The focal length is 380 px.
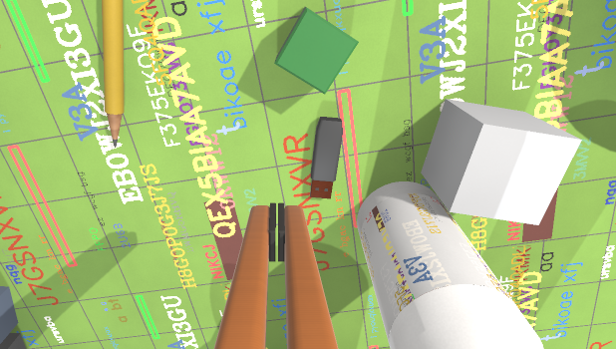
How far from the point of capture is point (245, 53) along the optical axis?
0.189 meters

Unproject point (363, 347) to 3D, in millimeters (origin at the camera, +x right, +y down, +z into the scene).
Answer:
(40, 126, 280)

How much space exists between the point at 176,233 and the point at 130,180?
0.044 m

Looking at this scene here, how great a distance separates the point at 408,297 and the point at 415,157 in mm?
91

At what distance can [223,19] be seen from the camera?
7.15 inches

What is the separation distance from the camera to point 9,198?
0.219 metres

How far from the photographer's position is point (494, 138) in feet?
0.545

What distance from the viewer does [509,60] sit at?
0.642 ft

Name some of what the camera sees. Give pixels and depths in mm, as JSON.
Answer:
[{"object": "bottle", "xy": [446, 306], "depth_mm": 137}, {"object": "cube", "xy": [315, 51], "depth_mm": 164}, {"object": "plug", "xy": [325, 157], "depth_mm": 206}, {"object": "pen", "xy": [113, 24], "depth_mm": 172}, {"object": "block", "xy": [496, 162], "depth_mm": 171}]

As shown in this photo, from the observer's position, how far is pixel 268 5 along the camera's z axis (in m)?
0.180

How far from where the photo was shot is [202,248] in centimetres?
23.9

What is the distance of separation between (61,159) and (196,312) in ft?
0.441

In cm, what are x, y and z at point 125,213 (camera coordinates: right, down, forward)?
(-11.3, 2.4, 22.6)

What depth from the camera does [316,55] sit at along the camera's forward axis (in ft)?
0.540
